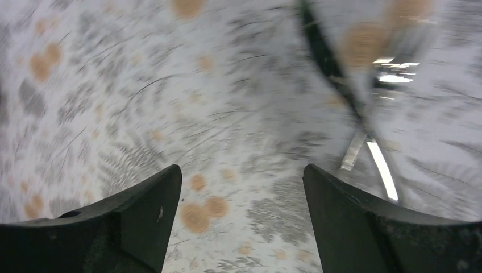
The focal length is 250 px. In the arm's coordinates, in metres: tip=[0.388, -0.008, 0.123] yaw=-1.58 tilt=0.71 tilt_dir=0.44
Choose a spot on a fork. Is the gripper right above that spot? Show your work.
Fork: pixel (395, 67)
Where the gripper would land: (283, 130)
Offset right in the picture ≈ 0.095 m
Offset up in the picture ≈ 0.062 m
Picture right, in the arm's axes = (cos(yaw), sin(yaw)) = (cos(-1.58), sin(-1.58)) = (-0.009, -1.000)
Picture up, in the arm's axes = (-sin(yaw), cos(yaw)) = (1.000, -0.009)
Move = offset right × picture right + offset up × picture up = 0.095 × (-0.009, -1.000) + 0.062 × (1.000, -0.009) = (0.061, -0.096) m
Goal = tip + move = (0.388, -0.008) + (0.061, -0.096) = (0.449, -0.104) m
Length of the move = √(0.061² + (-0.096)²) = 0.114 m
Lined up (within 0.02 m)? 0.114 ≥ 0.02, so no
